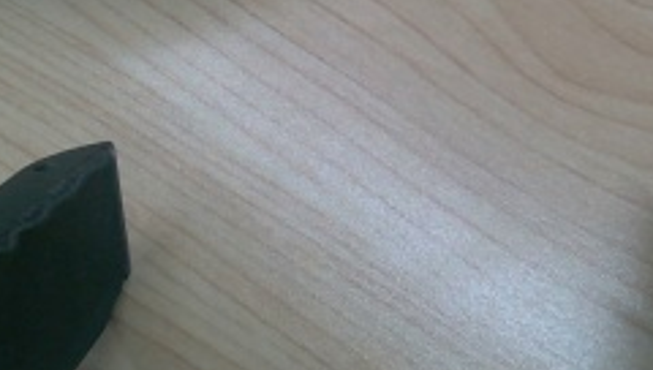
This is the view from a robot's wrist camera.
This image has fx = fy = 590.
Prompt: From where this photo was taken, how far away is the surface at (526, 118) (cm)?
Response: 10.6 centimetres

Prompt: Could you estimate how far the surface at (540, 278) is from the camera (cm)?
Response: 9.6 centimetres

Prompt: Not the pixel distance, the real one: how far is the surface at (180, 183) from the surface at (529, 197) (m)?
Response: 0.060 metres

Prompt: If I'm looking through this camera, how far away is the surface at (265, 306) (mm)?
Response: 97 millimetres

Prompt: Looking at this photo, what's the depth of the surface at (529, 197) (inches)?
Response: 4.0 inches

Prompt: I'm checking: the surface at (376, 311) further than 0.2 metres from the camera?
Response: No

